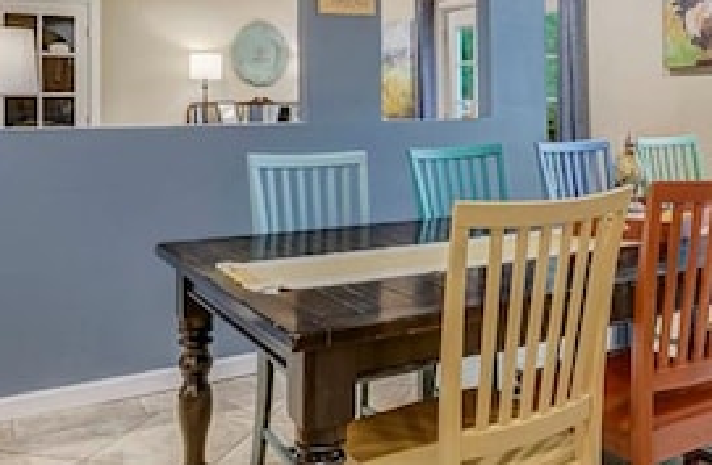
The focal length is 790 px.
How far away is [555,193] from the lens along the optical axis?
2.94m

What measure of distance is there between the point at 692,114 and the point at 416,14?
9.94ft

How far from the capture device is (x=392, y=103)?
725 cm

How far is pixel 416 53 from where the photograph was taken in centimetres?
687

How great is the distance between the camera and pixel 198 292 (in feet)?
7.15

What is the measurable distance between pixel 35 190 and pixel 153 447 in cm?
108

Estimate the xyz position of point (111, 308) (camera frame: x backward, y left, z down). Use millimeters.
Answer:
(-3444, 964, 284)

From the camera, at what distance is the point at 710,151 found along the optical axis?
171 inches

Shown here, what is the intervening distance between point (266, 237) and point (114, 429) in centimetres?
113

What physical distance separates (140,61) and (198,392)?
17.5 ft

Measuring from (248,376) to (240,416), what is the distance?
19.0 inches

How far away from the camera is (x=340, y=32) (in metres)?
3.64

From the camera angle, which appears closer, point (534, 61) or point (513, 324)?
point (513, 324)

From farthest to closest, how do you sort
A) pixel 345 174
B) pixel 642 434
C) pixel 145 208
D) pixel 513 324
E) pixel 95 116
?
pixel 95 116
pixel 145 208
pixel 345 174
pixel 642 434
pixel 513 324

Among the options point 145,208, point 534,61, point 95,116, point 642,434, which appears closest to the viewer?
point 642,434

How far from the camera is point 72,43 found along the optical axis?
269 inches

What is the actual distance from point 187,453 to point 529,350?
3.97 feet

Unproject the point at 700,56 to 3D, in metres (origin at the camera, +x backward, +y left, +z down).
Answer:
(-4.27, -1.99, -1.01)

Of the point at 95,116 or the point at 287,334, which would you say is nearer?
the point at 287,334

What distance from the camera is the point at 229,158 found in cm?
354

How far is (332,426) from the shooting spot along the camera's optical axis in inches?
61.4

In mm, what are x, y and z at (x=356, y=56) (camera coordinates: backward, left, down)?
(-3700, -8, -837)

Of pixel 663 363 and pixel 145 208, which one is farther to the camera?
pixel 145 208
